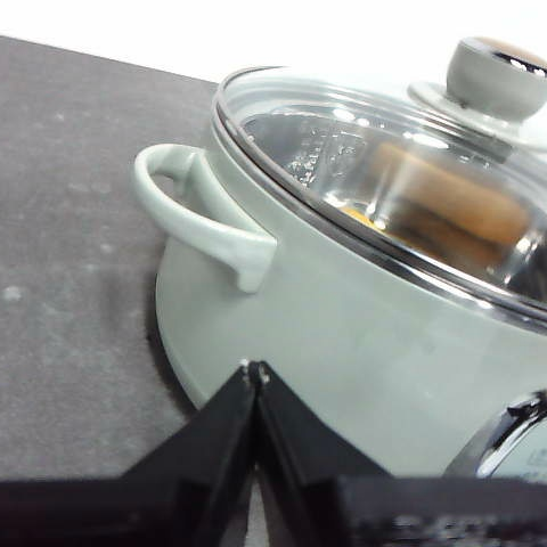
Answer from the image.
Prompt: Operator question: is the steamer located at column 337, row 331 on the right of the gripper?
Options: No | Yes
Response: Yes

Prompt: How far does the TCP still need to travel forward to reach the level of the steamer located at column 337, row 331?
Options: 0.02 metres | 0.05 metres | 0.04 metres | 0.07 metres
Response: 0.05 metres

